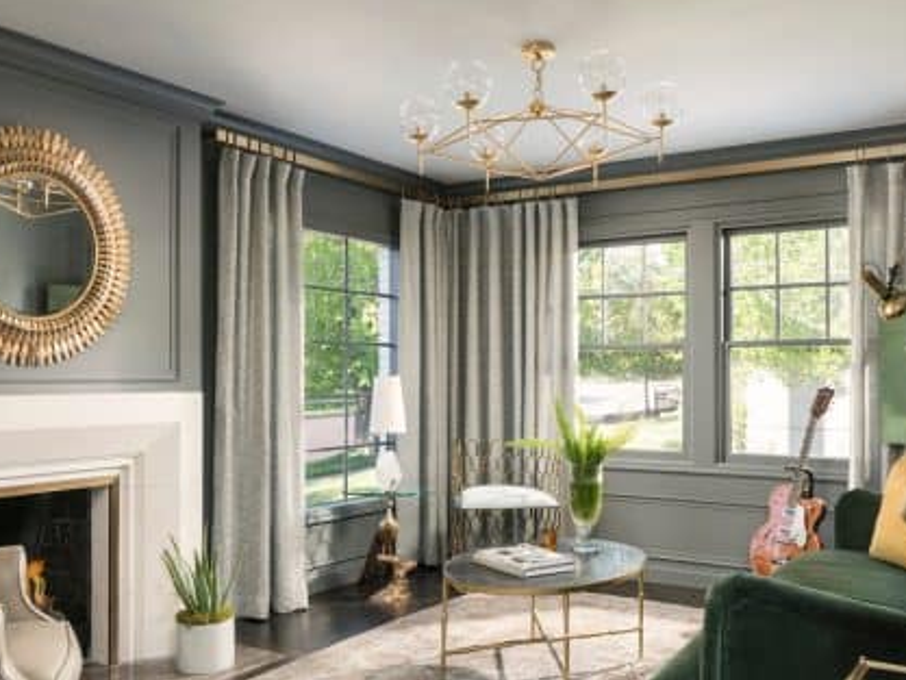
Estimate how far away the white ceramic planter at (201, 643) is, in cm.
388.3
